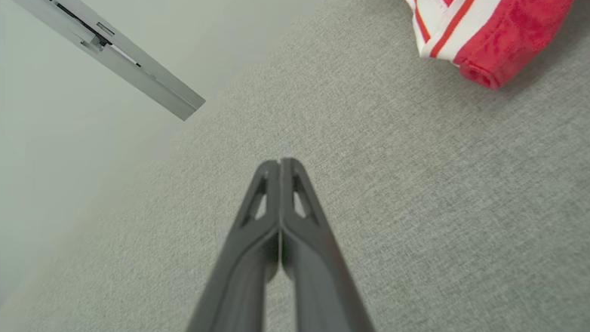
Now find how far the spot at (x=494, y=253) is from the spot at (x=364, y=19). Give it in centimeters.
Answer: 20.8
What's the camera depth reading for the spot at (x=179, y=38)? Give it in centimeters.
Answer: 71.1
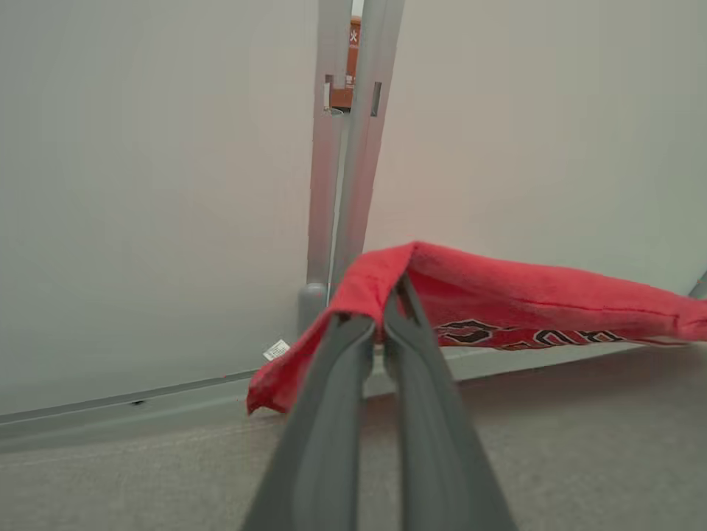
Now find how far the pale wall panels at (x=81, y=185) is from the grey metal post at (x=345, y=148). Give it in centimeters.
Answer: 26.9
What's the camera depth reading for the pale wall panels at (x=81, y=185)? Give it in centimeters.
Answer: 35.5
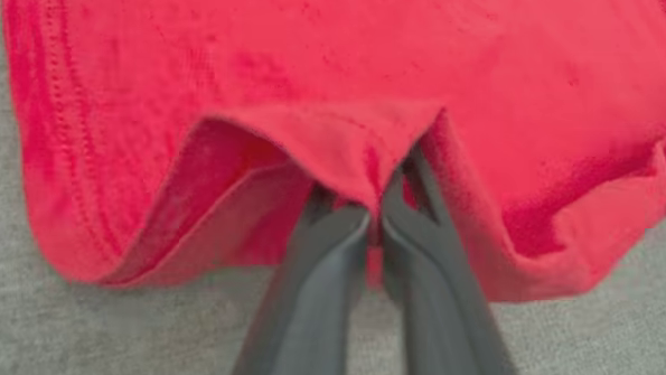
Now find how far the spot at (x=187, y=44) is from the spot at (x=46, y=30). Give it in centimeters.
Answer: 4.1
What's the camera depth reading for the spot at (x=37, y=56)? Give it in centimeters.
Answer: 15.5
